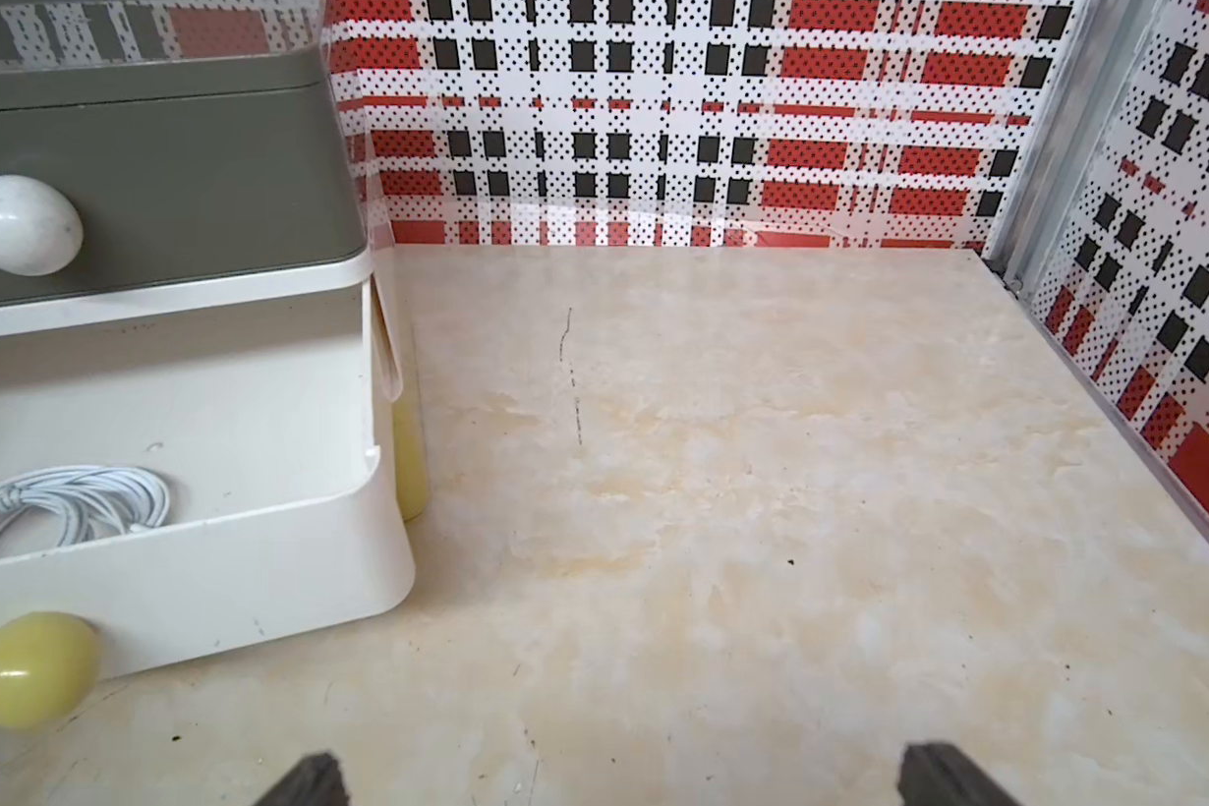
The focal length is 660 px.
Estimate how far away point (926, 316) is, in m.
0.516
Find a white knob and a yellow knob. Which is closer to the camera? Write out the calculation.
White knob: pixel (21, 224), depth ≈ 20.4 cm
Yellow knob: pixel (34, 662), depth ≈ 18.0 cm
Comparison: 18.0 < 20.4
Closer to the camera: yellow knob
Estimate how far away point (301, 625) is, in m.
0.225
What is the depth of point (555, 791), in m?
0.263
